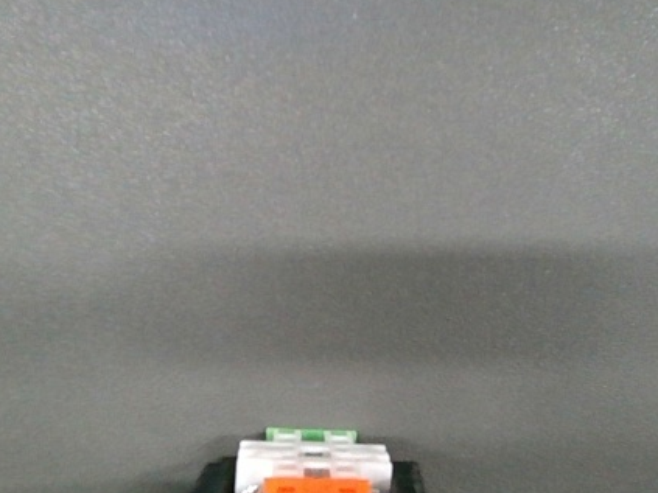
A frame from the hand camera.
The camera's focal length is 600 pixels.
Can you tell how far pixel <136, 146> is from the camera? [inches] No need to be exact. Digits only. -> 6
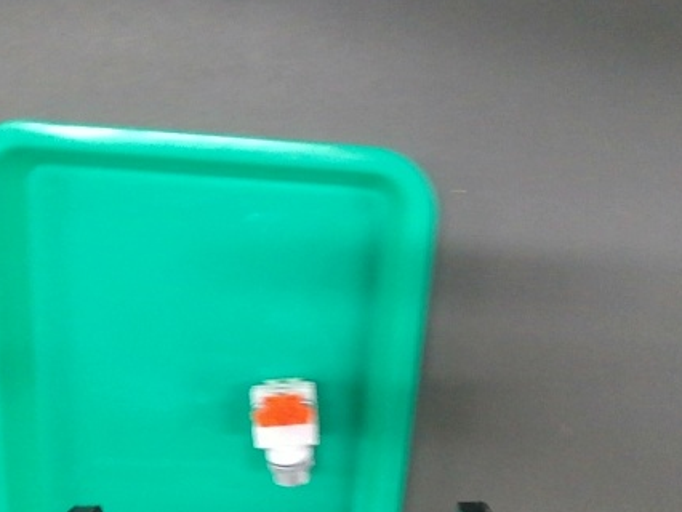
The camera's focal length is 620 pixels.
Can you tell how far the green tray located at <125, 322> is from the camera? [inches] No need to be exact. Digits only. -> 15
